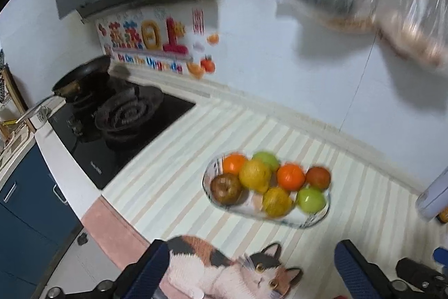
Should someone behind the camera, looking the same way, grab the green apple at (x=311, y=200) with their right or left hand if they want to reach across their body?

left

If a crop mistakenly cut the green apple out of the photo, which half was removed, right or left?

right

